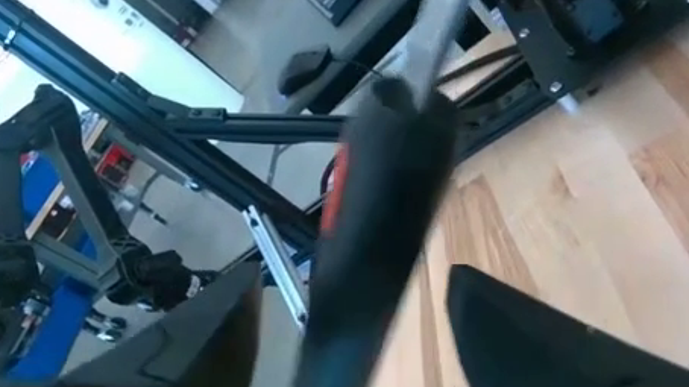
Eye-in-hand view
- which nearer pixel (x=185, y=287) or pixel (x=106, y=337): pixel (x=185, y=287)
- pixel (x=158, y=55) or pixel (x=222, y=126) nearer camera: pixel (x=222, y=126)
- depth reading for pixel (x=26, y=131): 61.5 cm
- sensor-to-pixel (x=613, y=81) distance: 41.9 cm
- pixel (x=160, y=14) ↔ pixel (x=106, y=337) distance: 310.2 cm
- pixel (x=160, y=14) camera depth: 468.5 cm
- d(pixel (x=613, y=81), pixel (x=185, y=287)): 56.8 cm
